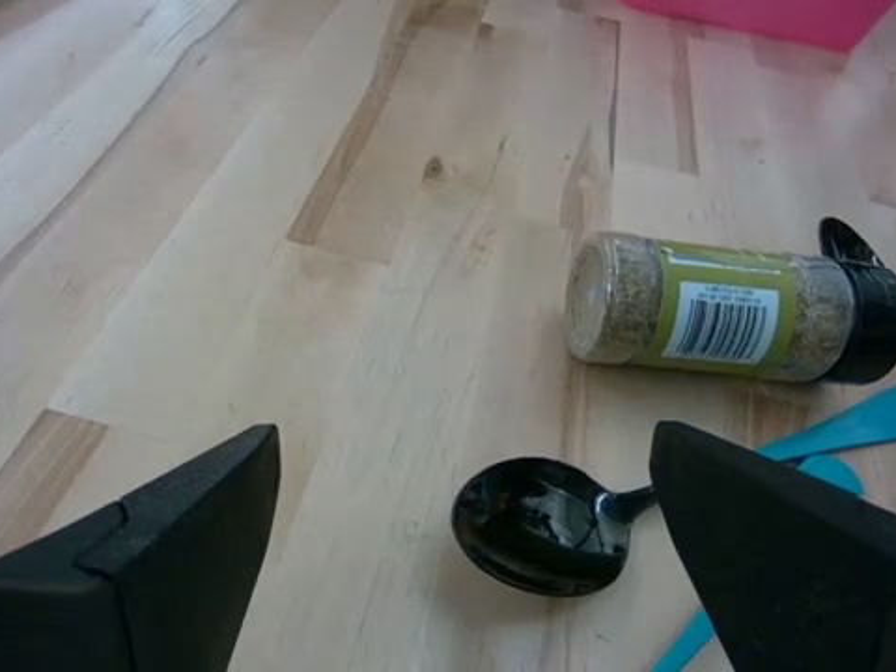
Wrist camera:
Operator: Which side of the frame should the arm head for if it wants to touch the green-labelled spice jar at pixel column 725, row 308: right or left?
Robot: right
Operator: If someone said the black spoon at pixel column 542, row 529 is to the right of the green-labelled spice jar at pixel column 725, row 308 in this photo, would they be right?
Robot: no
